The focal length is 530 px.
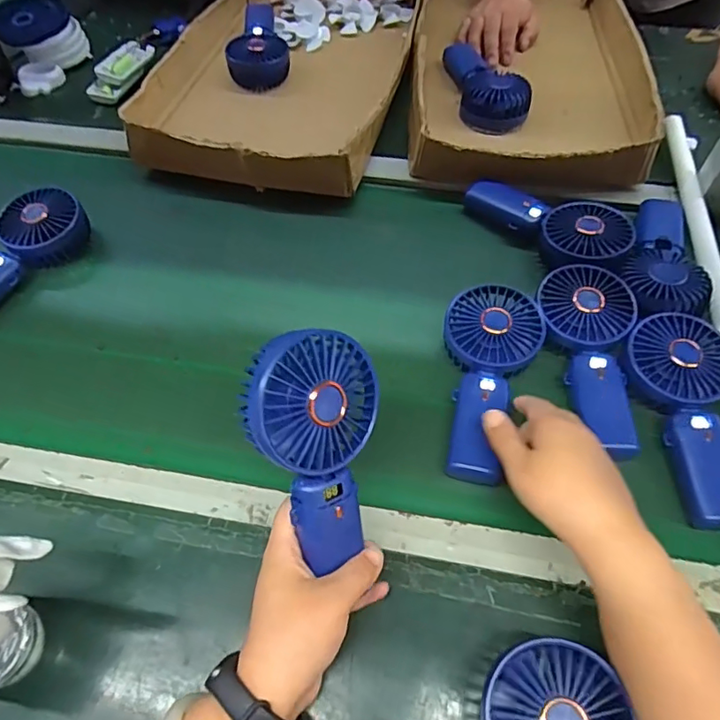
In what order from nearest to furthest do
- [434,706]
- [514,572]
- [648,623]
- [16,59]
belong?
[648,623] < [434,706] < [514,572] < [16,59]

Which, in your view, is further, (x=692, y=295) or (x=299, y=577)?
(x=692, y=295)

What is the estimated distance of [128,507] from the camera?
41.5 cm

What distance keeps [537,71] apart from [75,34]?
0.680 meters

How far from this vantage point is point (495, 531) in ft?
1.367

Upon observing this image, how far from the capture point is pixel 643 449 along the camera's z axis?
464 mm

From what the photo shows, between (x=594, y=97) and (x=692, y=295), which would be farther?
(x=594, y=97)

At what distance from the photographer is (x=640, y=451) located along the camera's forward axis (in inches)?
18.27

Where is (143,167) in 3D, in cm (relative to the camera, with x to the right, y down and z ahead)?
(-26.3, -23.3, 64.3)

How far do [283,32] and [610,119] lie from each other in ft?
1.633

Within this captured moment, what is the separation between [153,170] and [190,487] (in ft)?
1.345

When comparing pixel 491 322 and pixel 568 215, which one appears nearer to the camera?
pixel 491 322

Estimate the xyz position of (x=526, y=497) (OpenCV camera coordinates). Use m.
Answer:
(0.113, 0.094, 0.362)

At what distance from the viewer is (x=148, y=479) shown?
17.05 inches

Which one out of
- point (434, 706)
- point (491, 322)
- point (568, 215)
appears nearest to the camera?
point (434, 706)

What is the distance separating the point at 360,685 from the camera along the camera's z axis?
14.01 inches

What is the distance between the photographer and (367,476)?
1.474 feet

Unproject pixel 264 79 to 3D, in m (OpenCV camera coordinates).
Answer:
(-0.133, -0.390, 0.744)

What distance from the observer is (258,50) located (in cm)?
73.3

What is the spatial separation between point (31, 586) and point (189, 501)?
122mm

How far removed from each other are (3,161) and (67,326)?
0.376m

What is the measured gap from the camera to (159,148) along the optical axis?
61.6 cm

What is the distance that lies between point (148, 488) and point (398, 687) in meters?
0.241
